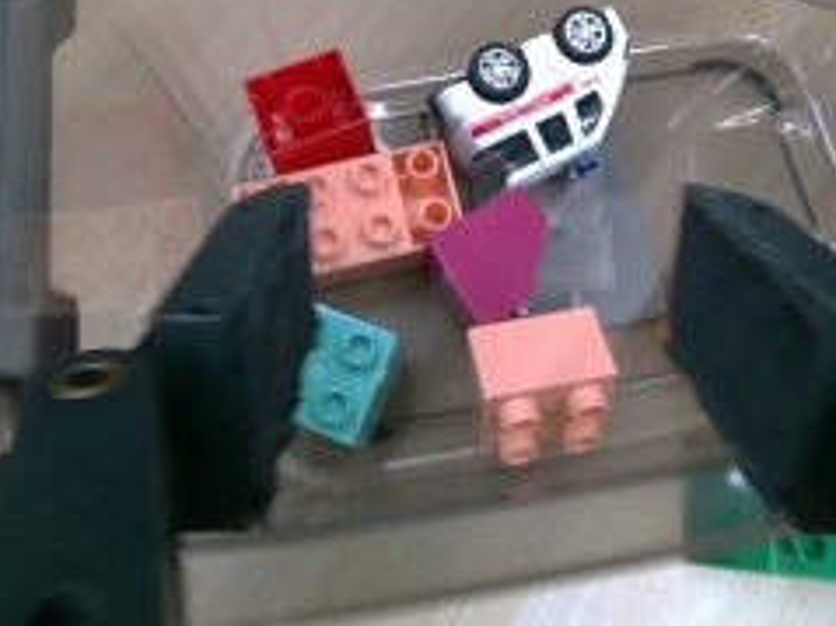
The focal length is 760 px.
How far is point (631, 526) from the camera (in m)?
0.095
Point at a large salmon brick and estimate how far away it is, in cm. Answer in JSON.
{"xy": [369, 208], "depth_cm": 22.0}
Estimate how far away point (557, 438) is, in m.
0.192
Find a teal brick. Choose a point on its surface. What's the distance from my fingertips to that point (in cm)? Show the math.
Where the fingertips would meet: at (494, 257), depth ≈ 11.4 cm
Teal brick: at (344, 375), depth ≈ 20.2 cm
Forward = object depth − fingertip depth = 20.2 − 11.4 = 8.8 cm
Right of the fingertips ≈ -3.2 cm
Down from the fingertips ≈ 3.8 cm
Straight-line distance = √(forward² + right² + down²) = √(8.8² + (-3.2)² + 3.8²) = 10.1 cm
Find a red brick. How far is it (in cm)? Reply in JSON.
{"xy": [309, 103], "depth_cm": 23.6}
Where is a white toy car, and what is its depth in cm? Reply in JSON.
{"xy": [529, 110], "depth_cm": 21.4}
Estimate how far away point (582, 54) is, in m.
0.217
